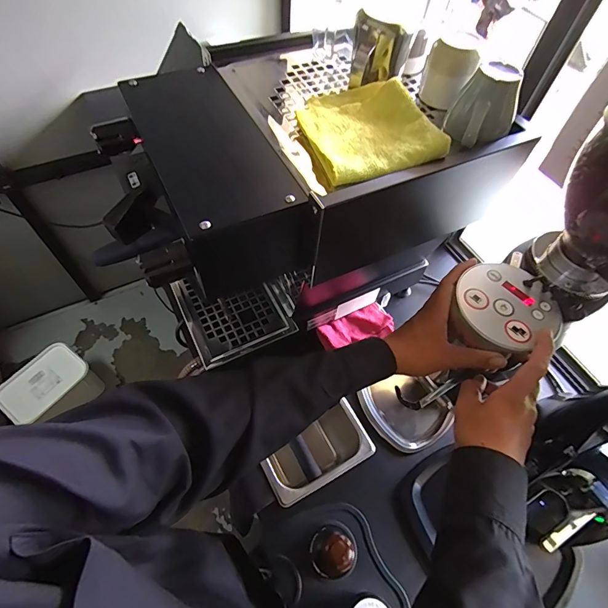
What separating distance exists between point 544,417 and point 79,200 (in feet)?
4.685

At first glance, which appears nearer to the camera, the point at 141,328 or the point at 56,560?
the point at 56,560

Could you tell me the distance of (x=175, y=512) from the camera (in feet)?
1.085

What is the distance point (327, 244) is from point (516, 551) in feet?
1.113

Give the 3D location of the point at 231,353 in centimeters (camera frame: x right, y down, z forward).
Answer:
(-11.6, 7.9, 60.2)

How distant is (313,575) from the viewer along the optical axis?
526 millimetres

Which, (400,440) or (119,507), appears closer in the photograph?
(119,507)

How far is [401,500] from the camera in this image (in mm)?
578

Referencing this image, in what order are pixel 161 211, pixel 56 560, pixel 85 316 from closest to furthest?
pixel 56 560 → pixel 161 211 → pixel 85 316

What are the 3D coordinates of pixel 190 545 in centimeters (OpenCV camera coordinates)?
(-13.5, 28.8, 44.8)

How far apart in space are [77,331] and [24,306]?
0.736 feet

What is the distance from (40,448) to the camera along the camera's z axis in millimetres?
267

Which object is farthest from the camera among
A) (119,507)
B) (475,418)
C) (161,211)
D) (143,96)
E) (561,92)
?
(561,92)

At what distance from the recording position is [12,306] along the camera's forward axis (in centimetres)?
155.8

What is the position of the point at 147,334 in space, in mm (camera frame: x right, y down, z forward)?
(-716, 139, 1718)

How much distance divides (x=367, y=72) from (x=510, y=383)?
0.432m

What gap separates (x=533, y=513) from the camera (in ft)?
1.836

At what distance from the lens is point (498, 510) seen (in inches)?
13.03

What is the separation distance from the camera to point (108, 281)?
1723mm

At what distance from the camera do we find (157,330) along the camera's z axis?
1.732 metres

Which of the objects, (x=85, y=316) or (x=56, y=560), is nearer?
(x=56, y=560)

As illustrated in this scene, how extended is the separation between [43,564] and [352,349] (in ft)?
1.113

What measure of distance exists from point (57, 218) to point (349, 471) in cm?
127.2
